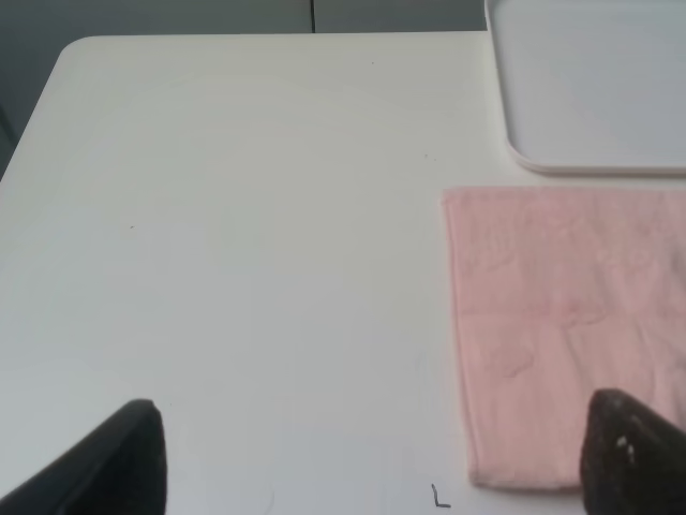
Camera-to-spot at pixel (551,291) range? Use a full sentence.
From the viewpoint of this photo, the spot at pixel (551,291) is 447 mm away.

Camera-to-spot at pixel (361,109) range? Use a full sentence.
From the viewpoint of this photo, the spot at pixel (361,109) is 570 mm away.

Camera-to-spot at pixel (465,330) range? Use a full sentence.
From the viewpoint of this photo, the spot at pixel (465,330) is 426 mm away.

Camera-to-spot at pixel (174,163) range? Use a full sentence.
From the viewpoint of this photo, the spot at pixel (174,163) is 525 mm away.

